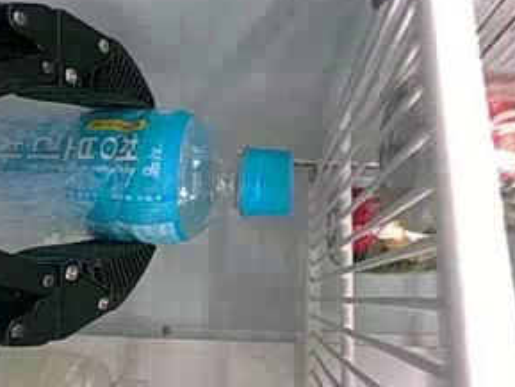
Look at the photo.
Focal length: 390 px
To reach the blue-capped bottle, does the cap at (266, 195) need to go left or right, judging by the image? Left
Is the width of the cap at (266, 195) larger than 1 centimetre? Yes or no? Yes
